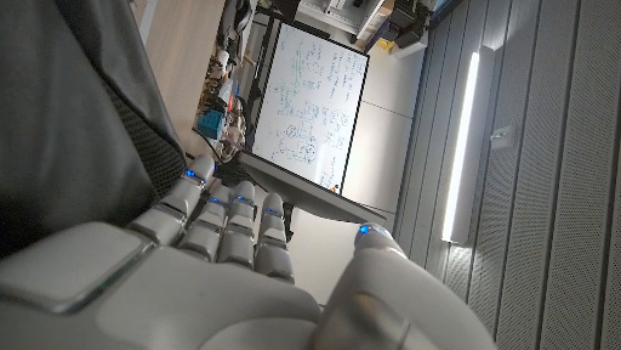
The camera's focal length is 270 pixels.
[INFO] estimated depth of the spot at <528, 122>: 65.8 in
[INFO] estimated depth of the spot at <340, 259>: 93.3 in
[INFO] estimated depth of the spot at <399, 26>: 99.6 in
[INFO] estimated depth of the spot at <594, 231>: 47.7 in
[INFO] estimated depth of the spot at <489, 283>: 61.5 in
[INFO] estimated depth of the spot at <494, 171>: 69.5 in
